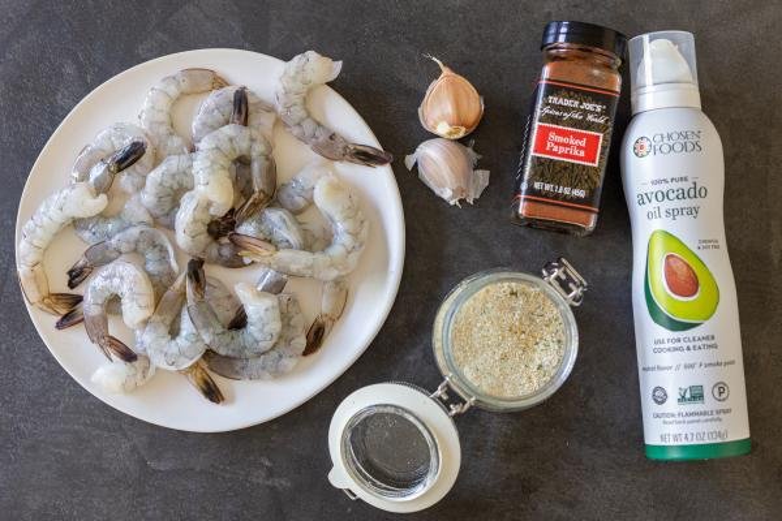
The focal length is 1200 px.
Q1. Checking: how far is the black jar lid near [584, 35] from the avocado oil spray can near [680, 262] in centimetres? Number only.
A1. 11.9

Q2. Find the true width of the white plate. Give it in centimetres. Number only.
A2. 19.2

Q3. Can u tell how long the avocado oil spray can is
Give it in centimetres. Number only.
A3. 20.8

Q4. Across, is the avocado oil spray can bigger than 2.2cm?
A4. Yes.

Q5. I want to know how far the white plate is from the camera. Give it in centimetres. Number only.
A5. 62.2

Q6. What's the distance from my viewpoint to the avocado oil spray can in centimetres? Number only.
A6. 58.5

